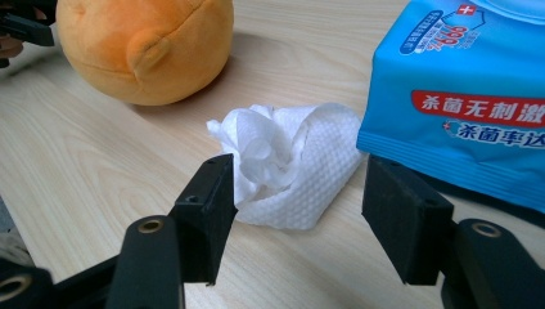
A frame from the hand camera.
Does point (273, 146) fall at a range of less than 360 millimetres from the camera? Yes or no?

Yes.

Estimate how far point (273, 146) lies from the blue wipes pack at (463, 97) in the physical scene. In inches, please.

3 inches or so.

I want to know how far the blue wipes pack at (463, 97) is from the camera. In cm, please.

Roughly 11 centimetres from the viewpoint.

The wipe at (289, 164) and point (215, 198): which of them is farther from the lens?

Looks like the wipe at (289, 164).

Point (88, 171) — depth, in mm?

Roughly 226 millimetres.

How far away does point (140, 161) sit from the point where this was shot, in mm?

Somewhere near 216 millimetres.

